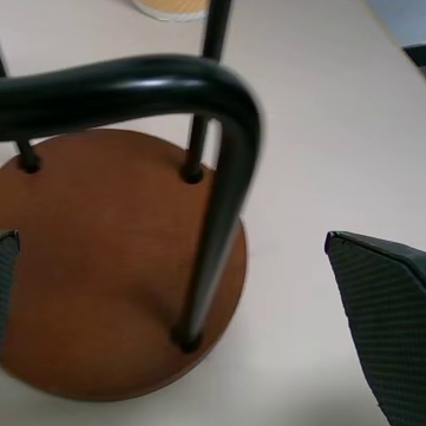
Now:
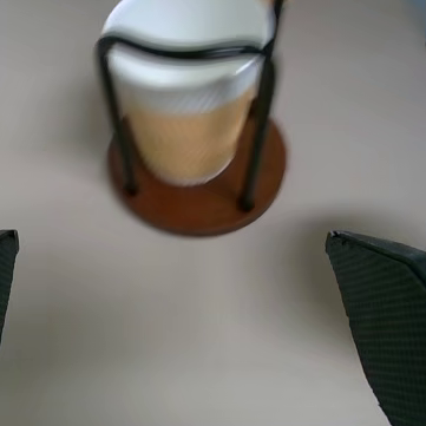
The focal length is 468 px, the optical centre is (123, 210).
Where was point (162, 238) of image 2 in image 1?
[42, 406]
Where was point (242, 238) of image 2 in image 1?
[178, 396]
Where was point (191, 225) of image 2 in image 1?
[89, 386]
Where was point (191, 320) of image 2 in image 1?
out of view
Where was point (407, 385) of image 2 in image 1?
on the gripper
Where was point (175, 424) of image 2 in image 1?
out of view
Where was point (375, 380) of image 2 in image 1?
on the gripper
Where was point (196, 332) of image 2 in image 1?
out of view
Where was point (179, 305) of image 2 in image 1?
out of view
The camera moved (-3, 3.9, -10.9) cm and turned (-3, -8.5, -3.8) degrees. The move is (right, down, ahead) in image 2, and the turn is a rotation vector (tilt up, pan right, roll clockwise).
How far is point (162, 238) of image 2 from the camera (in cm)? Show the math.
In image 1: (42, 406)
Lens distortion: small
Corrected for the turn = (42, 406) rotated by (3, 8.5, 3.8) degrees = (102, 372)
Parallax in y = 372 − 238 = 134 px
Pixels from centre = 372 − 210 = 162 px
Depth = (focal length × move down − pixels from centre × move ahead) ÷ parallax = (468 × 3.9 − 162 × (-10.9)) ÷ 134 = (1825.2 − (-1765.8)) ÷ 134 = 3591 ÷ 134 = 26.8 cm
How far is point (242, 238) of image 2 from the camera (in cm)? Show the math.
In image 1: (178, 396)
Lens distortion: small
Corrected for the turn = (178, 396) rotated by (3, 8.5, 3.8) degrees = (236, 378)
Parallax in y = 378 − 238 = 140 px
Pixels from centre = 378 − 210 = 168 px
Depth = (focal length × move down − pixels from centre × move ahead) ÷ parallax = (468 × 3.9 − 168 × (-10.9)) ÷ 140 = (1825.2 − (-1831.2)) ÷ 140 = 3656.4 ÷ 140 = 26.1 cm
